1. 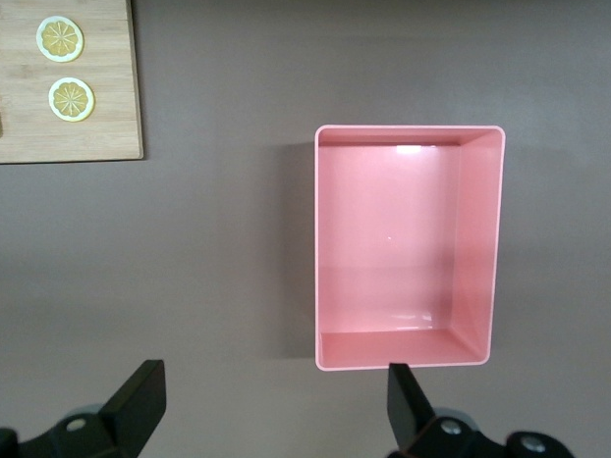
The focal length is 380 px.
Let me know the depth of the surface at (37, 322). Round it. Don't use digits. twenty-three inches
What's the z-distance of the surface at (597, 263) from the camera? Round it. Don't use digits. twenty-four inches
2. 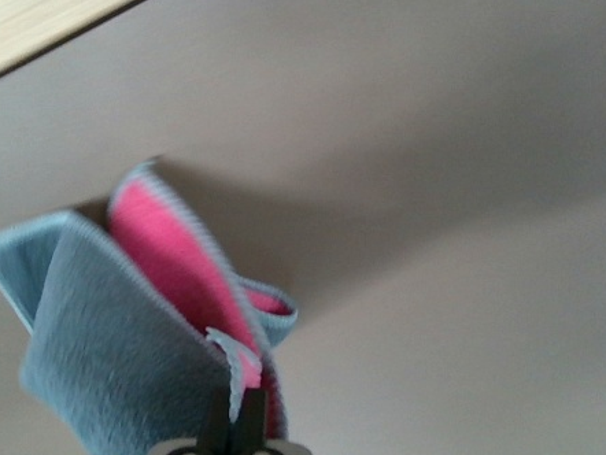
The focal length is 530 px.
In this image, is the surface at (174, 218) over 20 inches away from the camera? no
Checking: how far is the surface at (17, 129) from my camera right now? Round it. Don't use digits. nine inches
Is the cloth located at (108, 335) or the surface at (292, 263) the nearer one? the cloth located at (108, 335)
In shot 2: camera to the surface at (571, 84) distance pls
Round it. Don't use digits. ten inches
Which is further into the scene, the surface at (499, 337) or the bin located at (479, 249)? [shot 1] the surface at (499, 337)
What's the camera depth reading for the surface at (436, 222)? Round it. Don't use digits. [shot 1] twenty-three inches
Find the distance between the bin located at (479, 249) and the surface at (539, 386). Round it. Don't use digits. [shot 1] twelve inches
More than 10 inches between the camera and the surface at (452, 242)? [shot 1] yes
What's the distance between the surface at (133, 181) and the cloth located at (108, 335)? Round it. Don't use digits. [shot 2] three inches
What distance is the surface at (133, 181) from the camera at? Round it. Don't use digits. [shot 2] ten inches
